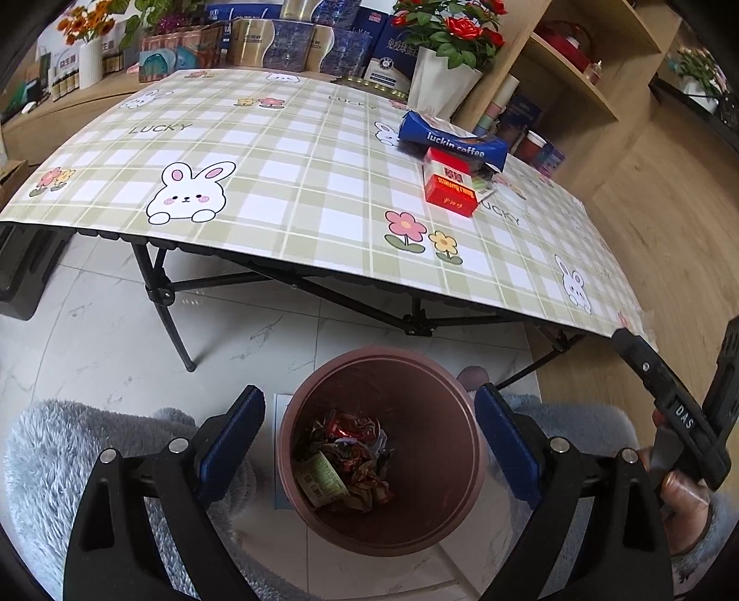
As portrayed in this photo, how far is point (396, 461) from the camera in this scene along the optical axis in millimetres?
463

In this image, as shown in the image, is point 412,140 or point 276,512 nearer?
point 412,140

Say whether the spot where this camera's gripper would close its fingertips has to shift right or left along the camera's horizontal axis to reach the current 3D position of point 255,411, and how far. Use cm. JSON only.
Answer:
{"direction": "left", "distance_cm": 4.2}

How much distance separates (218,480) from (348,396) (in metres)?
0.394

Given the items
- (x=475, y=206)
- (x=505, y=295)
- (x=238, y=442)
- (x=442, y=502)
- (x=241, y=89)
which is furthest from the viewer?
(x=241, y=89)

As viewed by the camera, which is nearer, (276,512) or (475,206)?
(475,206)

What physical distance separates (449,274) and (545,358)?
0.546 meters

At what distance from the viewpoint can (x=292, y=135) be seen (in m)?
0.291

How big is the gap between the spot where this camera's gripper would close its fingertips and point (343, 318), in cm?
64.5

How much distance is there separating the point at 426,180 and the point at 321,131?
15.4 cm

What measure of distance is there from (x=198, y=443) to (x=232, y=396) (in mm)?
580

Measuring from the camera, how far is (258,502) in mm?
437

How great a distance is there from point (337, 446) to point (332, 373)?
188 millimetres

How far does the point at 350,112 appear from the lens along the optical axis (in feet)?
1.291

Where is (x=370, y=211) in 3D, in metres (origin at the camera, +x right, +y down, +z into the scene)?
(0.002, -0.087, 0.249)

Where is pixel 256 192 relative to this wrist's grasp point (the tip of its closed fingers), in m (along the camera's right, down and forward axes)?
(-0.095, -0.133, 0.086)

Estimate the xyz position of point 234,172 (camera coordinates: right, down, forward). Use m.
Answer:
(-0.124, -0.125, 0.223)

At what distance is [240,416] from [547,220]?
21.42 inches

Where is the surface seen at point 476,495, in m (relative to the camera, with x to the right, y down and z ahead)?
(0.137, 0.237, 0.282)

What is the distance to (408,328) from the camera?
0.430m

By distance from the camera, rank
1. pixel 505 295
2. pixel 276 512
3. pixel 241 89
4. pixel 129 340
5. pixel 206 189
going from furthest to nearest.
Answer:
pixel 129 340
pixel 276 512
pixel 241 89
pixel 505 295
pixel 206 189

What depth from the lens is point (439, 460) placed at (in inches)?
15.40

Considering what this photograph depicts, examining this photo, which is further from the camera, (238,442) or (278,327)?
(278,327)

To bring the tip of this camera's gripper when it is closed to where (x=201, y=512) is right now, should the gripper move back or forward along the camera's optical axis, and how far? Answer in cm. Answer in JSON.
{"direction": "back", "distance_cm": 8.8}

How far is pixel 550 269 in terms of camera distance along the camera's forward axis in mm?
327

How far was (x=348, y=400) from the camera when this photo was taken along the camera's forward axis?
45.4 cm

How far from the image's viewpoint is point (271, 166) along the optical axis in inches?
9.56
